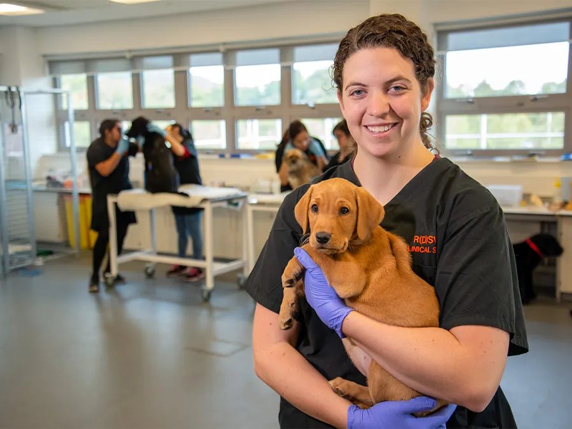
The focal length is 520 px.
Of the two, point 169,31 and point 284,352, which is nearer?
point 284,352

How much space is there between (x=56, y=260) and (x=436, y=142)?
595 centimetres

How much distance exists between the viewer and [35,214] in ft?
23.5

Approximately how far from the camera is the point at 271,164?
20.0 ft

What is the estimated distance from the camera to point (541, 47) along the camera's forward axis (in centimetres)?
501

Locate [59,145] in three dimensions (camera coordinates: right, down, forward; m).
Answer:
(-3.41, -1.03, 7.90)

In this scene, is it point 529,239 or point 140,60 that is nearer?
point 529,239

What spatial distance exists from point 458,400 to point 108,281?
15.5 ft

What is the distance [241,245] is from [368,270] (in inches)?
197

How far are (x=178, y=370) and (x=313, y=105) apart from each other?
3662 millimetres

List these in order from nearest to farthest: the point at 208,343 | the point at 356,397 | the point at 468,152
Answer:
the point at 356,397, the point at 208,343, the point at 468,152

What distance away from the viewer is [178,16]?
6.41 metres

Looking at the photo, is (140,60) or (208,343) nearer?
(208,343)

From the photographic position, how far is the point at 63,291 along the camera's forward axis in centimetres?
514

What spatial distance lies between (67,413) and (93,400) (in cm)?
17

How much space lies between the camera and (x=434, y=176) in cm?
118

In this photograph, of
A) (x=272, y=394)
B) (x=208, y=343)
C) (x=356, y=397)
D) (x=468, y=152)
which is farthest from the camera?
(x=468, y=152)

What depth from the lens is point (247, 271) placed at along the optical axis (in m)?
5.23

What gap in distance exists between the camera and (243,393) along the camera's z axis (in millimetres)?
3043

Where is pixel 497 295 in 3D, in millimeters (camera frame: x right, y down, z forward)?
(414, 159, 1023)

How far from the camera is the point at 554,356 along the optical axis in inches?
137

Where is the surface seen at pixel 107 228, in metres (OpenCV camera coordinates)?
(-1.78, 0.14, 5.21)

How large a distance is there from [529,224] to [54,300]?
178 inches
